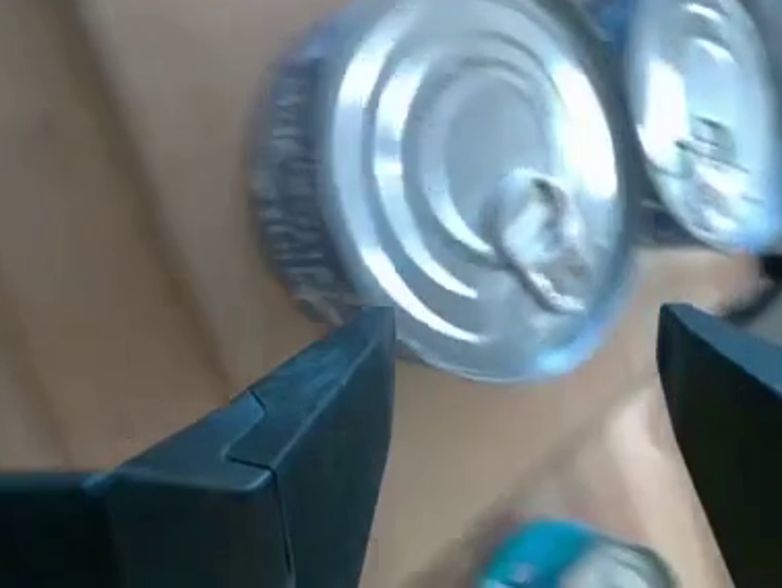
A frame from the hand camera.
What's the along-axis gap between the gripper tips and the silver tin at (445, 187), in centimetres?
2.4 cm
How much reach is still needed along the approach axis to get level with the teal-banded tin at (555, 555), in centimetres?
5.9 cm
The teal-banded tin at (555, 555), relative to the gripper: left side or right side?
right
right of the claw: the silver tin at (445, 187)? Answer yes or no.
no
